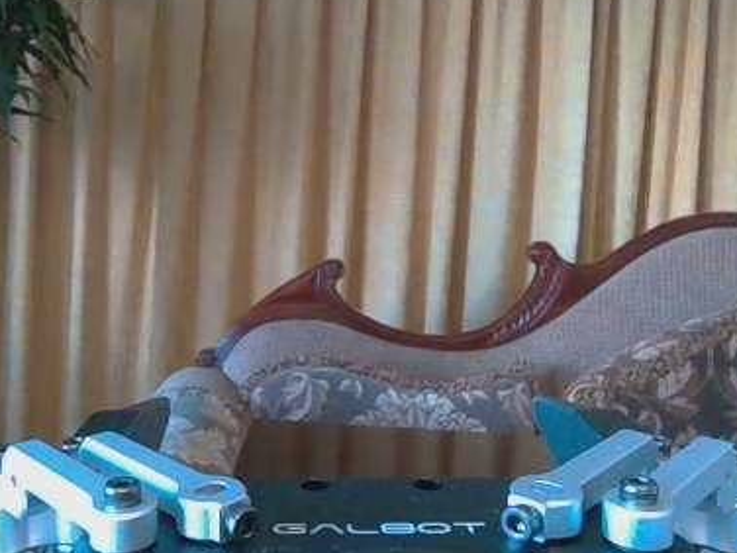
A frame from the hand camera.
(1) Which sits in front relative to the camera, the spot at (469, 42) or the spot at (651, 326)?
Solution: the spot at (651, 326)
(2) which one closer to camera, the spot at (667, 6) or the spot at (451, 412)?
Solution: the spot at (451, 412)
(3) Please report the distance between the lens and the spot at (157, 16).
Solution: 247 centimetres
